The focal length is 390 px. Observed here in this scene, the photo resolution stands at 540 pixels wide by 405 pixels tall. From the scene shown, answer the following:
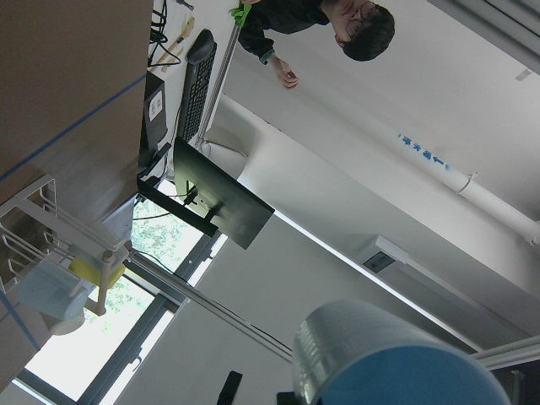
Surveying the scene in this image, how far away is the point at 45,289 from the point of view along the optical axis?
23.67 inches

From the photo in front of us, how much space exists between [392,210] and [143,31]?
2.019 meters

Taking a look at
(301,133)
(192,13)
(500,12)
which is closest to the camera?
(500,12)

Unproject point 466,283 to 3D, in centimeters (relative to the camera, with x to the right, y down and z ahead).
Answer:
(127.2, 51.5, 254.8)

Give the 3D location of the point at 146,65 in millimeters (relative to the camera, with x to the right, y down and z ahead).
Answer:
(-227, -255, 717)

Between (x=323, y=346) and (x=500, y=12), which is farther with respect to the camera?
(x=500, y=12)

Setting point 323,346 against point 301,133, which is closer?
point 323,346

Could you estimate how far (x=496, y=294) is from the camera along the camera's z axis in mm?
2492

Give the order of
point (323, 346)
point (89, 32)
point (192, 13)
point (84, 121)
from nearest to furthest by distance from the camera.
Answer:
1. point (323, 346)
2. point (89, 32)
3. point (84, 121)
4. point (192, 13)

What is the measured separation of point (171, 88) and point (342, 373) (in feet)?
3.592

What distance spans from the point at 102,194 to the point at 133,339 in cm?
189.4

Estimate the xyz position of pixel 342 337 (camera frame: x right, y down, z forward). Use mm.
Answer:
(33, 61, 181)

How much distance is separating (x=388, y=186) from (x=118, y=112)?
1966mm

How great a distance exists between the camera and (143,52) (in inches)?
26.97

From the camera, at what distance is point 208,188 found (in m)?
1.106

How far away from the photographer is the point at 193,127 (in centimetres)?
149.1

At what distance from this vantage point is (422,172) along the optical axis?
8.314 ft

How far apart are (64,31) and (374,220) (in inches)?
89.41

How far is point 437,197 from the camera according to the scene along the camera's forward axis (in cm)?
248.0

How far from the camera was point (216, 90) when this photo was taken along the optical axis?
1512 millimetres

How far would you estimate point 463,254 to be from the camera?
238.2cm

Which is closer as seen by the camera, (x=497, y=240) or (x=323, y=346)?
(x=323, y=346)

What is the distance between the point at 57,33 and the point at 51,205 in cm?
32.6
